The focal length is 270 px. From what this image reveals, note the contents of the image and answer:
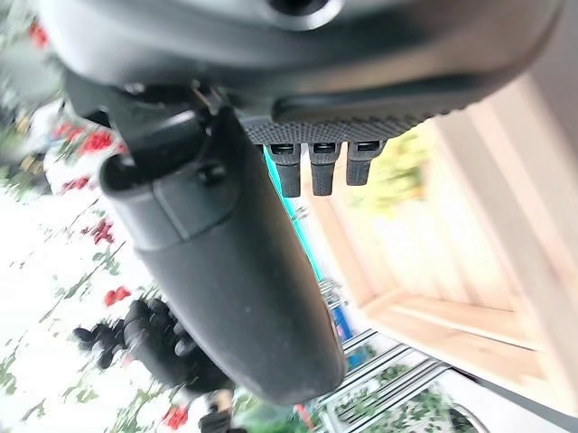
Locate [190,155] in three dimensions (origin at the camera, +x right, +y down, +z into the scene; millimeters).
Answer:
(-21, -15, 58)

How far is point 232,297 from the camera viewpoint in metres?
0.066

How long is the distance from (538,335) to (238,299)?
0.313 m

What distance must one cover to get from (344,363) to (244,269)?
2.43 inches

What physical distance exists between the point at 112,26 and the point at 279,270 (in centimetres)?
5.8

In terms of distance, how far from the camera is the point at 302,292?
0.256 ft

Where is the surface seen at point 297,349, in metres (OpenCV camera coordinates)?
(0.003, 0.036, 0.079)

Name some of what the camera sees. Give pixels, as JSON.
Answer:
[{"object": "wooden crate", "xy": [470, 334]}]

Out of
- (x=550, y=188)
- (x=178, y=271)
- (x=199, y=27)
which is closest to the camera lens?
(x=199, y=27)

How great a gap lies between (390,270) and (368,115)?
65.1 cm

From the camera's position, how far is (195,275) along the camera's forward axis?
0.063m

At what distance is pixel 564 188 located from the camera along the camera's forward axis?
268 mm

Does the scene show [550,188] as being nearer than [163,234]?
No

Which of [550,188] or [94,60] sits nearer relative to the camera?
[94,60]

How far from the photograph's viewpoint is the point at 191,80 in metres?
0.053

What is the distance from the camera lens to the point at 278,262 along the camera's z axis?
0.236 feet

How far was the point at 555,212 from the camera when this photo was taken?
264 mm

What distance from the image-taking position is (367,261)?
65.9cm
